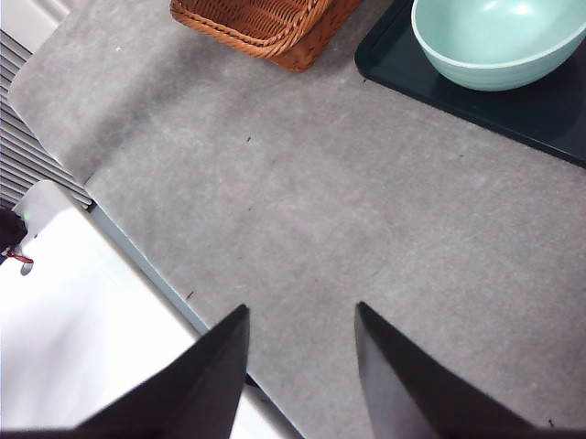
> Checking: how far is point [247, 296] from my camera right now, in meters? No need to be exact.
0.34
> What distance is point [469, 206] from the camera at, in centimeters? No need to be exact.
29
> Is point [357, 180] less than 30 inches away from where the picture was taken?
yes
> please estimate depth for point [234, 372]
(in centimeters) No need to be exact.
10
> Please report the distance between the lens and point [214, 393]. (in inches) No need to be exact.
3
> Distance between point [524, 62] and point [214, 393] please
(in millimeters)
265
